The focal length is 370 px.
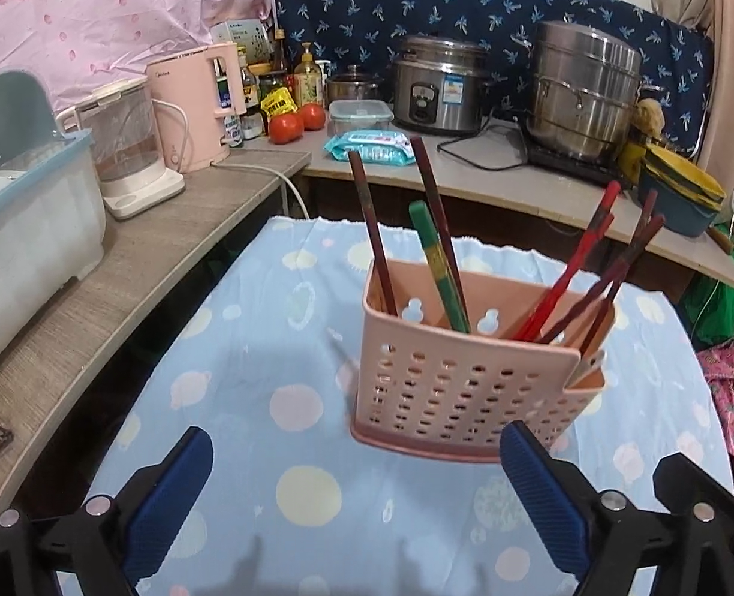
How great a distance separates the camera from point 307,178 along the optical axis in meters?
0.841

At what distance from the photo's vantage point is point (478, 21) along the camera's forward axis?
33.18 inches

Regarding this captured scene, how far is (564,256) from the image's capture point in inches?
29.70

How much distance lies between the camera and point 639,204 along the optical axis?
70.5 cm

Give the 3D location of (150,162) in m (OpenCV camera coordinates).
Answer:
(-0.375, -0.244, 0.537)

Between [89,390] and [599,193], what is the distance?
1.000 m

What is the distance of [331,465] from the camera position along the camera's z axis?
0.282 m

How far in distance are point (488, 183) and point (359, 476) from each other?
0.591 metres

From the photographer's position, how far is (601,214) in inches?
8.29

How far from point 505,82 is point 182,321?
3.697ft

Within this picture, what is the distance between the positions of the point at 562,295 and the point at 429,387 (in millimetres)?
120

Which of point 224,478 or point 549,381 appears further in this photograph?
point 224,478

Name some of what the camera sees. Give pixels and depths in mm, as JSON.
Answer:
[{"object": "rice cooker", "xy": [443, 87], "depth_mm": 783}, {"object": "steel steamer pot", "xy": [581, 93], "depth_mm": 612}, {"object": "pink perforated utensil holder", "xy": [467, 393], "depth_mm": 234}, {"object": "blue dotted tablecloth", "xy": [304, 411], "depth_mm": 318}]

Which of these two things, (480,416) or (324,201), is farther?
(324,201)

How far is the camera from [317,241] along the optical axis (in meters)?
0.515

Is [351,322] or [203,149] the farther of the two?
[203,149]

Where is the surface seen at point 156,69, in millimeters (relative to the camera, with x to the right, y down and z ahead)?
(-377, -428, 499)

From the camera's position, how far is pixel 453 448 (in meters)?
0.281
